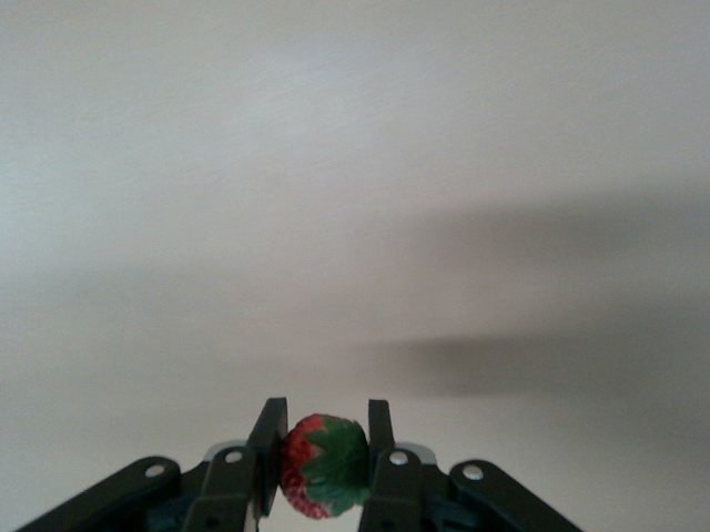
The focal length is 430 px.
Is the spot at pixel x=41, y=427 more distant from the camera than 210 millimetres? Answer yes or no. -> yes
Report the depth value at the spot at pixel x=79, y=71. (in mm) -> Roughly 255 millimetres from the viewpoint.
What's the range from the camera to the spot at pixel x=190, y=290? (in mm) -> Maybe 274 millimetres.
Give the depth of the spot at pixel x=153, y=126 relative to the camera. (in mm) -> About 253 millimetres.
